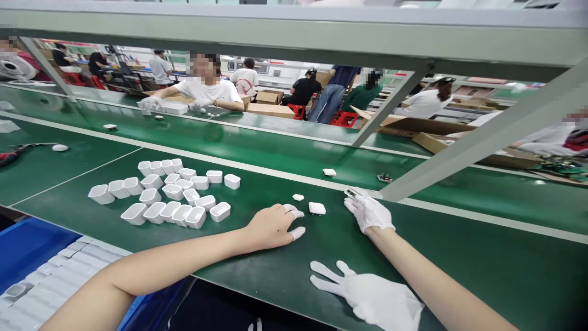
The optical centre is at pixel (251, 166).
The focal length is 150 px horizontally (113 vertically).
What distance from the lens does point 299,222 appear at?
1.141 ft

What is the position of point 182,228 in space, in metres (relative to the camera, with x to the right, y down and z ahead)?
(-0.152, 0.180, 0.321)

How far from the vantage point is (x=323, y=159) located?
655 mm

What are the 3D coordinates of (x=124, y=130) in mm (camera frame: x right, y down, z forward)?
(-618, -230, 709)

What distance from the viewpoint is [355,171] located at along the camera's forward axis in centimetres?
57.8

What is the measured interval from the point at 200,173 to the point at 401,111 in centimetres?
366.7

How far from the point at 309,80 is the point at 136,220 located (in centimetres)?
311.6

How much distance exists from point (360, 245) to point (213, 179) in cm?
40.4

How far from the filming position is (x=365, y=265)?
284 mm

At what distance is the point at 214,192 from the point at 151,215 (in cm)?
16.0

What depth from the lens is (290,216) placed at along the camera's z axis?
28.2cm

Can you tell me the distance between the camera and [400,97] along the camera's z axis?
0.579 m

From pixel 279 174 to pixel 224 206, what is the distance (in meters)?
0.215

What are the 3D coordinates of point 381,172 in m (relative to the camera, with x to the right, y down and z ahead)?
(0.514, 0.031, 0.577)

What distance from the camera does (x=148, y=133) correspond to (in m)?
0.747

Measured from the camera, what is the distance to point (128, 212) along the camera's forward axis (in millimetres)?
293

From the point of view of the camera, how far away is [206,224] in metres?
0.333

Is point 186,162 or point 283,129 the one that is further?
point 283,129

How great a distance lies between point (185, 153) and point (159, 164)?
10.2 cm
